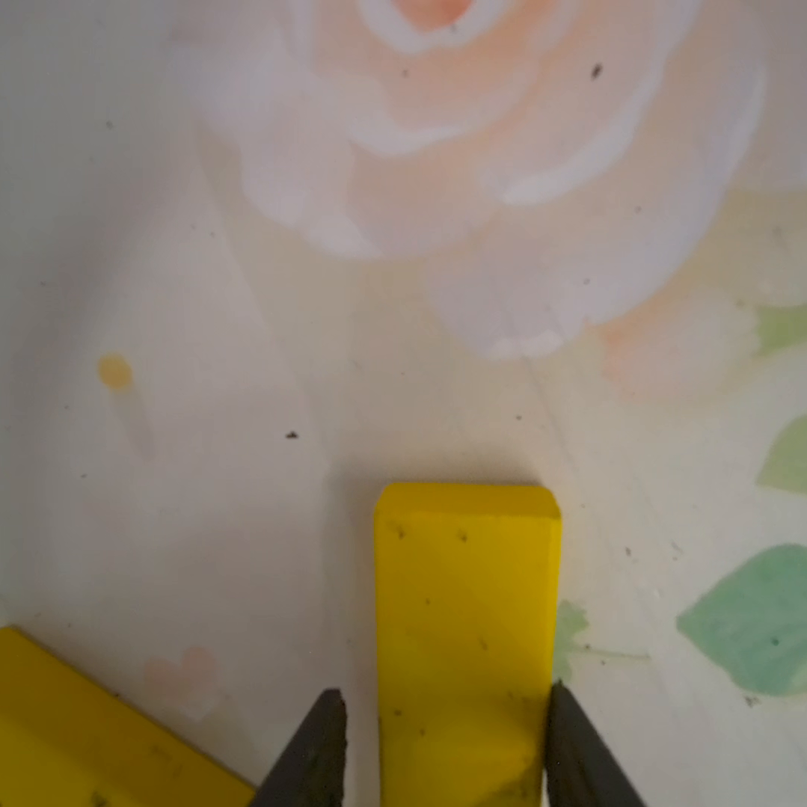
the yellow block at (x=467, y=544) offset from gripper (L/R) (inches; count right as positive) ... +0.1
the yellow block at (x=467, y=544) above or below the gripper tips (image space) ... above
